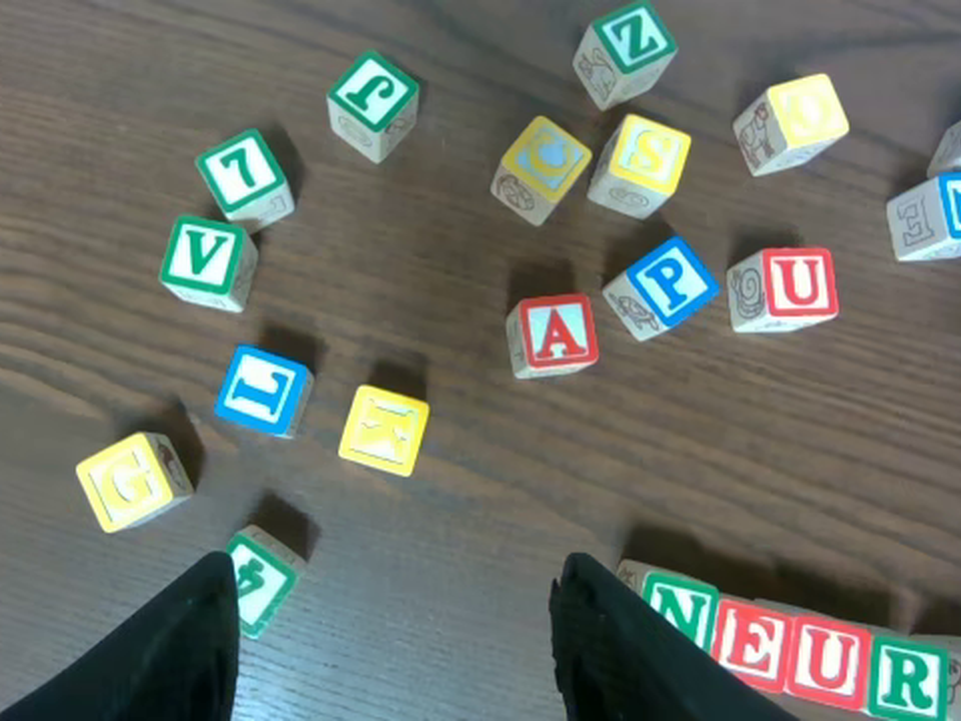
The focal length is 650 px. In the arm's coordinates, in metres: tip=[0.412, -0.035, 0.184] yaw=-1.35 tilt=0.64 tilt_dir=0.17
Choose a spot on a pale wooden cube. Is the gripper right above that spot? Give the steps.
Pale wooden cube: at (623, 53)
Going straight down, the gripper lands at: (372, 519)
Offset right in the image: about 0.109 m
Offset up in the image: about 0.203 m
Image right, in the arm's axes = (cos(yaw), sin(yaw)) = (cos(-1.35), sin(-1.35)) = (0.219, -0.976)
Image up, in the arm's axes = (-sin(yaw), cos(yaw)) = (0.976, 0.219)
Move = offset right * image right + offset up * image up = 0.109 * (0.219, -0.976) + 0.203 * (0.976, 0.219) = (0.222, -0.062) m
Goal = tip + move = (0.412, -0.035) + (0.222, -0.062) = (0.634, -0.097) m
Length of the move = sqrt(0.222^2 + (-0.062)^2) = 0.230 m
Lined up (within 0.02 m)? 0.230 >= 0.02, so no
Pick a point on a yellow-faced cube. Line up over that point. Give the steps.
Yellow-faced cube: at (135, 481)
Going straight down, the gripper lands at: (372, 519)
Offset right in the image: about -0.093 m
Offset up in the image: about 0.015 m
Image right, in the arm's axes = (cos(yaw), sin(yaw)) = (cos(-1.35), sin(-1.35)) = (0.219, -0.976)
Image up, in the arm's axes = (-sin(yaw), cos(yaw)) = (0.976, 0.219)
Move = offset right * image right + offset up * image up = -0.093 * (0.219, -0.976) + 0.015 * (0.976, 0.219) = (-0.006, 0.094) m
Goal = tip + move = (0.412, -0.035) + (-0.006, 0.094) = (0.406, 0.059) m
Length of the move = sqrt((-0.006)^2 + 0.094^2) = 0.094 m
Lined up already (within 0.02 m)? 0.094 >= 0.02, so no
